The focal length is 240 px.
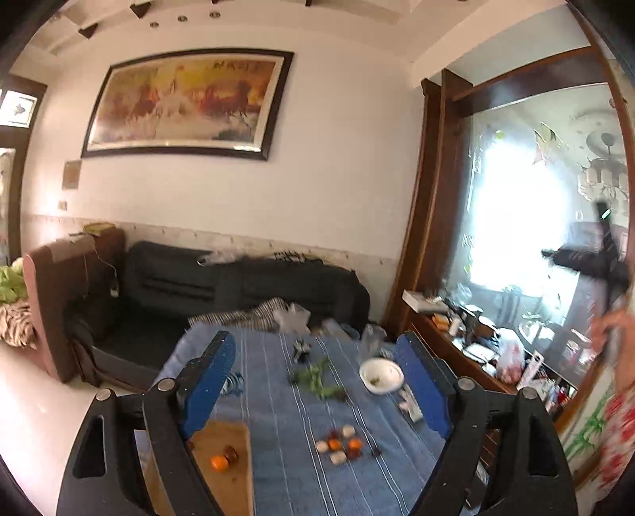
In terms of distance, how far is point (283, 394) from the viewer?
25.34 inches

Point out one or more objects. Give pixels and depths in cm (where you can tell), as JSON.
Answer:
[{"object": "cardboard box", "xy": [234, 488]}, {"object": "blue-clothed table", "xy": [286, 421], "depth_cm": 54.1}, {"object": "cluttered wooden sideboard", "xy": [476, 349], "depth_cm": 87.4}, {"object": "dark sofa", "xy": [238, 286], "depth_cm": 155.0}, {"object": "white bowl", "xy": [381, 375], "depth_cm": 77.1}, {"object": "dark red fruit", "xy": [231, 455], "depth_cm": 37.7}]

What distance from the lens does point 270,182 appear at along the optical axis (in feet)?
5.501

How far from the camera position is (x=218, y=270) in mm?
1537

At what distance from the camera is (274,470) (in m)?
0.388

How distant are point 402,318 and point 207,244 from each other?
1.499 meters

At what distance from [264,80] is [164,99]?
0.838m

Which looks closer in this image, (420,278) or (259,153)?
(420,278)

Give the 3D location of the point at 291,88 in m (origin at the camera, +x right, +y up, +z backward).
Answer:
(-0.192, 1.368, -1.498)

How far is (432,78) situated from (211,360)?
2131 mm

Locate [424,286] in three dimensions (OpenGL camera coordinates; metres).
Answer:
(0.700, -0.127, -1.463)

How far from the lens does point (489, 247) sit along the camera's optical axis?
123.1 centimetres

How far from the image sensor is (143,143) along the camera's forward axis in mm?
1393

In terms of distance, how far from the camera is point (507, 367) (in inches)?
25.46

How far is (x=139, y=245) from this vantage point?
1.480 meters

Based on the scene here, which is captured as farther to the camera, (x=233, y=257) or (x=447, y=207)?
(x=233, y=257)

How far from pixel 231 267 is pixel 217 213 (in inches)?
17.45
